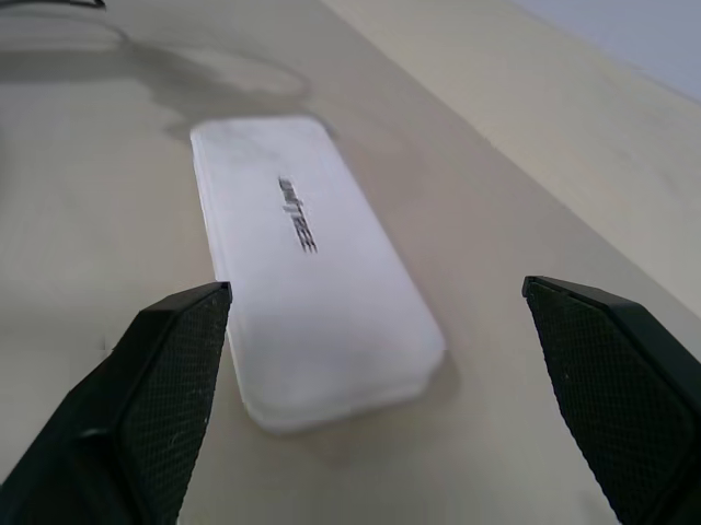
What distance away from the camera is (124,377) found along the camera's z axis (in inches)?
2.40

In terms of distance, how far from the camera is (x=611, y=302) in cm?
7.7

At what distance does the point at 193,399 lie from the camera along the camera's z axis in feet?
0.254

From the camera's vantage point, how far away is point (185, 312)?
77 millimetres

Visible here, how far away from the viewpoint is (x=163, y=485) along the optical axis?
0.214ft

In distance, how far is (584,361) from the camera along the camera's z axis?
78mm

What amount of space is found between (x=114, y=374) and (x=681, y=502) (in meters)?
0.081

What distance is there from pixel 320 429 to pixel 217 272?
0.299ft

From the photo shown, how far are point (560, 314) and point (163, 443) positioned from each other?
0.254 feet

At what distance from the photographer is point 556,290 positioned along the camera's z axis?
91mm

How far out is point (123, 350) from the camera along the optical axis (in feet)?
0.217

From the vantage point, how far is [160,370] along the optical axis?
0.214 ft

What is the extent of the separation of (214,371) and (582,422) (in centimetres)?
7.3

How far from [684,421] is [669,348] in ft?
0.041

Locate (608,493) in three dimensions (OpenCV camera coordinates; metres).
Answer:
(0.044, 0.039, 0.071)

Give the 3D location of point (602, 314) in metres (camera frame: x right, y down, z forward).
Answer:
(0.044, 0.009, 0.073)

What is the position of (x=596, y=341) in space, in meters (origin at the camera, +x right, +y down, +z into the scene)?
(0.044, 0.014, 0.075)

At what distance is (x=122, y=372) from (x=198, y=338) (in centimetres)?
2.1
